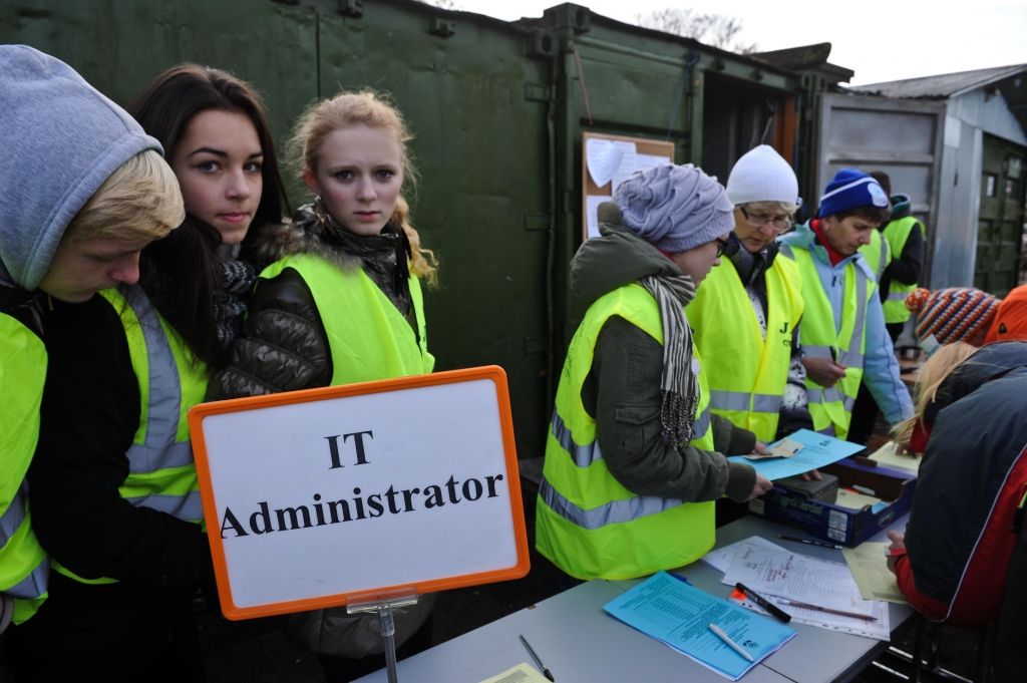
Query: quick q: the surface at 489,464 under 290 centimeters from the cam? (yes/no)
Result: yes
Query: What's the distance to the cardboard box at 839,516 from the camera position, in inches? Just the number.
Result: 75.2
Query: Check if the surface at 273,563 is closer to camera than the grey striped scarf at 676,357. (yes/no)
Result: yes
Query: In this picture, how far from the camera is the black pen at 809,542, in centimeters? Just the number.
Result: 193.8
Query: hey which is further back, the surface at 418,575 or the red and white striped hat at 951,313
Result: red and white striped hat at 951,313
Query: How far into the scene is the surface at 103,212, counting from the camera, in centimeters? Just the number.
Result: 114.1
